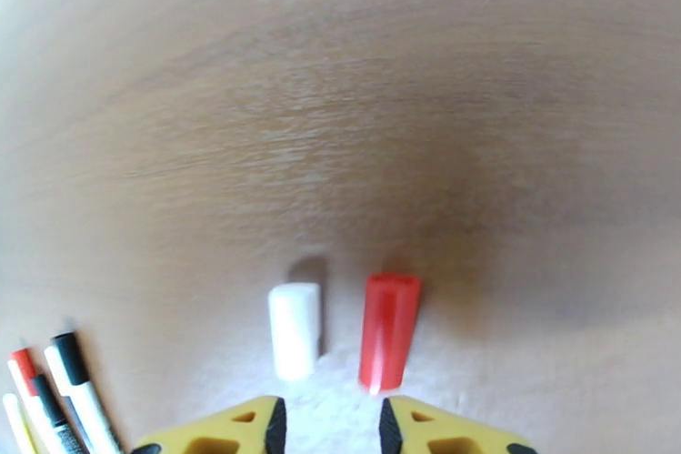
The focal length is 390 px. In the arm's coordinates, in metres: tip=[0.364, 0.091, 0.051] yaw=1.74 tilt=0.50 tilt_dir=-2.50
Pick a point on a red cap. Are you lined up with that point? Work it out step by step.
Red cap: at (389, 342)
Where the gripper would land: (372, 358)
Error right in the image ≈ 0.005 m
Error up in the image ≈ 0.006 m
Image right, in the arm's axes = (cos(yaw), sin(yaw)) = (cos(1.74), sin(1.74)) = (-0.168, 0.986)
Image up, in the arm's axes = (-sin(yaw), cos(yaw)) = (-0.986, -0.168)
Move = error right × image right + error up × image up = 0.005 × (-0.168, 0.986) + 0.006 × (-0.986, -0.168) = (-0.007, 0.004) m
New position = tip + move = (0.364, 0.091) + (-0.007, 0.004) = (0.357, 0.095) m
Distance to move = √((-0.007)² + 0.004²) = 0.008 m
Lined up (within 0.02 m)? 0.008 < 0.02, so yes
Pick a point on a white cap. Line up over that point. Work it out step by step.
White cap: at (295, 330)
Where the gripper would land: (372, 358)
Error right in the image ≈ -0.027 m
Error up in the image ≈ 0.008 m
Image right, in the arm's axes = (cos(yaw), sin(yaw)) = (cos(1.74), sin(1.74)) = (-0.168, 0.986)
Image up, in the arm's axes = (-sin(yaw), cos(yaw)) = (-0.986, -0.168)
Move = error right × image right + error up × image up = -0.027 × (-0.168, 0.986) + 0.008 × (-0.986, -0.168) = (-0.003, -0.028) m
New position = tip + move = (0.364, 0.091) + (-0.003, -0.028) = (0.361, 0.063) m
Distance to move = √((-0.003)² + (-0.028)²) = 0.028 m
Lined up before moving (within 0.02 m)? 0.028 ≥ 0.02, so no
